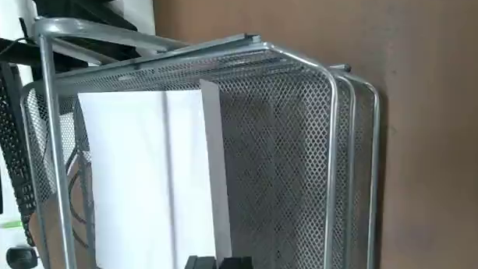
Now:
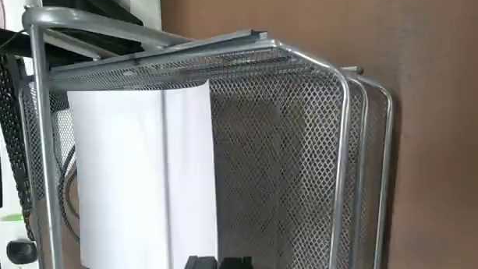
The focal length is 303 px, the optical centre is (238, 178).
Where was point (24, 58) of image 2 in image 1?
[19, 66]
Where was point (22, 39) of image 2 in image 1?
[19, 47]
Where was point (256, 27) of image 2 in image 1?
[248, 30]
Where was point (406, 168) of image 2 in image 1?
[395, 160]
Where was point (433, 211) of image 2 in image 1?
[421, 200]
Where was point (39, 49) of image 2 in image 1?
[48, 57]
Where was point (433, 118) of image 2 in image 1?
[418, 112]
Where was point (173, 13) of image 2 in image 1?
[166, 18]
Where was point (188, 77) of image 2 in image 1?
[185, 79]
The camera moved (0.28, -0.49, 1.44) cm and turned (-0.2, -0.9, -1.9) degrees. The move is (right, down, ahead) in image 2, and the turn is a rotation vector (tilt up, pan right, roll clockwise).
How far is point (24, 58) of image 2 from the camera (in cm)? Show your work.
Match in image 1: (19, 66)
Lens distortion: small
Without the rotation = (19, 66) rotated by (0.2, 0.9, 1.9) degrees = (30, 59)
Parallax in x = 30 − 24 = 6 px, too small to triangulate
Depth by eye ≈ 66.7 cm
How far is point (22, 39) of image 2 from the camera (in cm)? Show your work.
Match in image 1: (19, 47)
Lens distortion: small
Without the rotation = (19, 47) rotated by (0.2, 0.9, 1.9) degrees = (30, 40)
Parallax in x = 30 − 22 = 8 px, too small to triangulate
Depth by eye ≈ 46.8 cm
